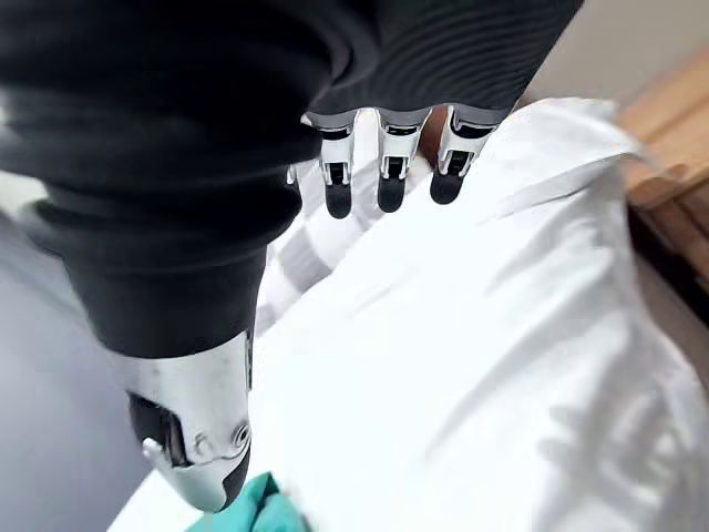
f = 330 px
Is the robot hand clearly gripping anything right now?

No, its fingers are open and it doesn't appear to be gripping anything.

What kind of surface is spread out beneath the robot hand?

A large, wrinkled piece of white fabric is spread out beneath the hand.

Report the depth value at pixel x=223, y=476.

93 millimetres

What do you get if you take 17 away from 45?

28

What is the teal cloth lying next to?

The teal cloth is next to a large piece of white fabric.

